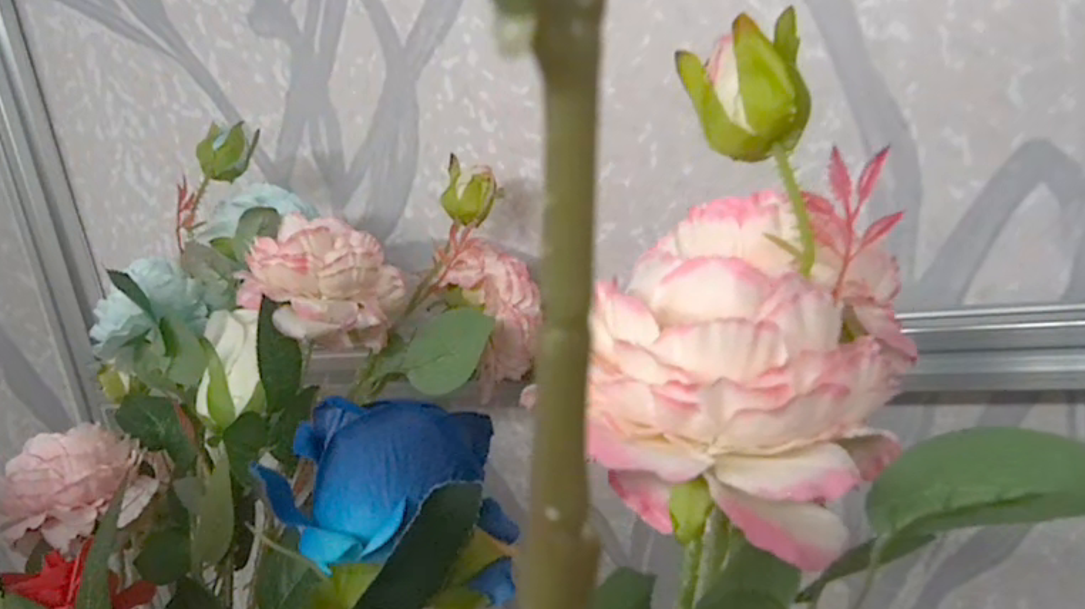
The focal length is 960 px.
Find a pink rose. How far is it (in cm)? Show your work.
Pixel: (339, 293)
Opposite edges: (250, 246), (391, 317)
Span in the image = √((391 - 250)² + (317 - 246)²) = 158 px
Real span ≈ 7.0 cm
Distance = focal length × real span / span in the image = 960 × 7.0 / 158 = 42.5 cm
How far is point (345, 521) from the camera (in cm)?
25.2
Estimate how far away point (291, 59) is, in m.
0.603
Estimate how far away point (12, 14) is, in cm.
70.2
